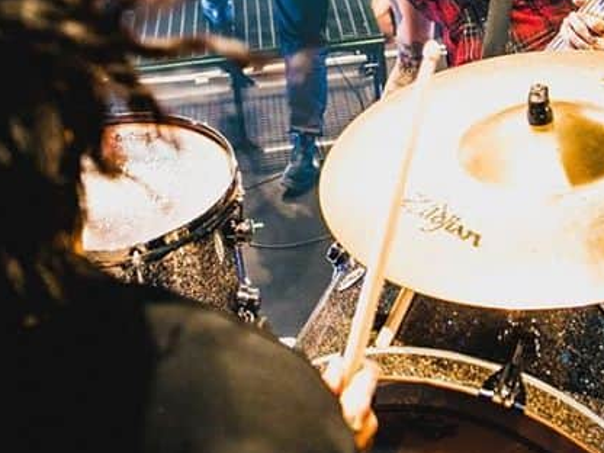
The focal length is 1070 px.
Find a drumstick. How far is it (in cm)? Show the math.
Pixel: (389, 221)
Edge pixels: (349, 375), (437, 42)
Size in pixels = √((437 - 349)² + (375 - 42)²) = 344 px
True size ≈ 29.8 cm
Depth = focal length × true size / size in pixels = 1070 × 29.8 / 344 = 92.7 cm
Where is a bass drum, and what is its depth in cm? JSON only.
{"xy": [572, 349], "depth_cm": 135.4}
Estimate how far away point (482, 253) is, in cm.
117.0
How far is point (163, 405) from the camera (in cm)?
68.6
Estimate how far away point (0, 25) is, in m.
0.649
